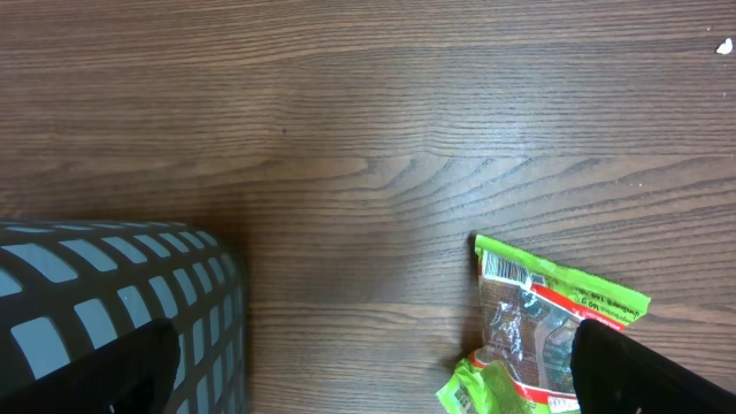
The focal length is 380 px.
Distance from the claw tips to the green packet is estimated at 22 centimeters.
